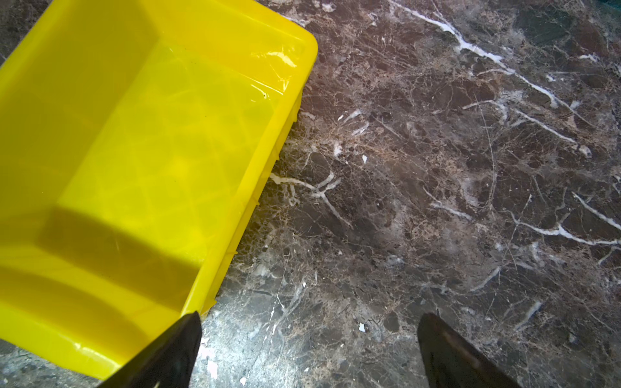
<question>Is the gripper going to be short of the yellow bin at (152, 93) even after moving 0.07 m in the direction it points? (Y/N)</question>
<answer>Y</answer>
<question>Looking at the gripper, is the yellow bin off to its left or its right?</question>
<answer>Left</answer>
